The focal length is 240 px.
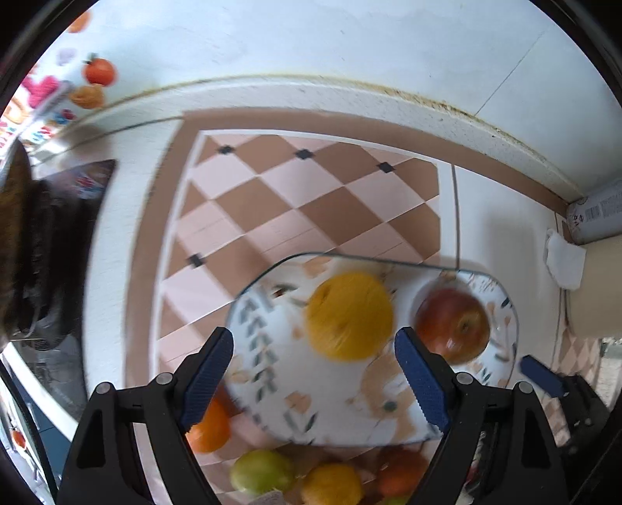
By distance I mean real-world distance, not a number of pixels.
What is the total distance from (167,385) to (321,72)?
26.1 cm

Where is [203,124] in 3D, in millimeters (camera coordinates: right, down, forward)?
(-126, -161, 220)

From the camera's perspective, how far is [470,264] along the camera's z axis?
0.664 ft

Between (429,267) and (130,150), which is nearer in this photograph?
(429,267)

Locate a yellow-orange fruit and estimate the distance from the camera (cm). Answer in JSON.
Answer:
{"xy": [350, 314], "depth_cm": 13.0}

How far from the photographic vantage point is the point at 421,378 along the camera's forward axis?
0.081m

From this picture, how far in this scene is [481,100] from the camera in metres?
0.153

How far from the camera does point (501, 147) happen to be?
0.195m

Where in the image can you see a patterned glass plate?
[272, 384]

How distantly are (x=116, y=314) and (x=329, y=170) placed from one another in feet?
0.889

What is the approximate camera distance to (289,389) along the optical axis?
0.578 feet

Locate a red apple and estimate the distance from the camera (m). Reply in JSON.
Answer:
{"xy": [453, 324], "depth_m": 0.135}

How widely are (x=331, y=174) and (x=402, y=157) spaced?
0.259 feet

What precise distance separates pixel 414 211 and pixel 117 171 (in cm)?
35.6

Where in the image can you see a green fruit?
(262, 472)

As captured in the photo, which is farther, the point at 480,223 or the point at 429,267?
the point at 480,223

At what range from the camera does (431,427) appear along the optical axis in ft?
0.521

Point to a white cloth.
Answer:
(563, 260)

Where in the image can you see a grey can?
[594,211]

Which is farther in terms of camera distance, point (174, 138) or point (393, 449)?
point (174, 138)

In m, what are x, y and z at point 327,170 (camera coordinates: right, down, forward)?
(0.013, -0.088, 0.213)

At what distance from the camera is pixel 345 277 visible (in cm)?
14.3

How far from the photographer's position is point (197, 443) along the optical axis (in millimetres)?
135
